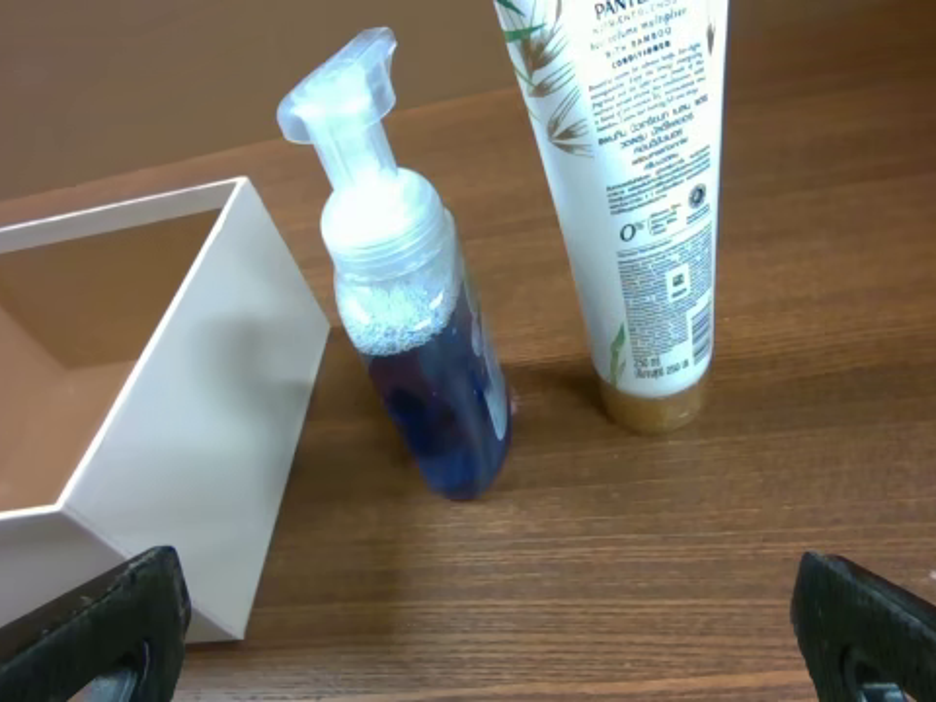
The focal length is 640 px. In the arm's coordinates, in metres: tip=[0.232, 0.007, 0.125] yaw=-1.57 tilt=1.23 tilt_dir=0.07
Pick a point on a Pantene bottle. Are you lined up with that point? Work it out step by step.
Pantene bottle: at (619, 59)
Going straight down, the gripper lands: below the image
Error right in the image ≈ 0.033 m
Error up in the image ≈ 0.121 m
Image right, in the arm's axes = (cos(yaw), sin(yaw)) = (cos(-1.57), sin(-1.57)) = (0.001, -1.000)
Image up, in the arm's axes = (-sin(yaw), cos(yaw)) = (1.000, 0.001)
Move = error right × image right + error up × image up = 0.033 × (0.001, -1.000) + 0.121 × (1.000, 0.001) = (0.121, -0.033) m
New position = tip + move = (0.232, 0.007) + (0.121, -0.033) = (0.353, -0.026) m
Length of the move = √(0.121² + (-0.033)²) = 0.125 m
Lined up (within 0.02 m)? 0.125 ≥ 0.02, so no
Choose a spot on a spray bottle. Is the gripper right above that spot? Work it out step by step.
Spray bottle: at (406, 301)
Going straight down, the gripper lands: below the image
Error right in the image ≈ -0.042 m
Error up in the image ≈ 0.115 m
Image right, in the arm's axes = (cos(yaw), sin(yaw)) = (cos(-1.57), sin(-1.57)) = (0.001, -1.000)
Image up, in the arm's axes = (-sin(yaw), cos(yaw)) = (1.000, 0.001)
Move = error right × image right + error up × image up = -0.042 × (0.001, -1.000) + 0.115 × (1.000, 0.001) = (0.115, 0.042) m
New position = tip + move = (0.232, 0.007) + (0.115, 0.042) = (0.347, 0.049) m
Length of the move = √(0.115² + 0.042²) = 0.122 m
Lined up (within 0.02 m)? 0.122 ≥ 0.02, so no
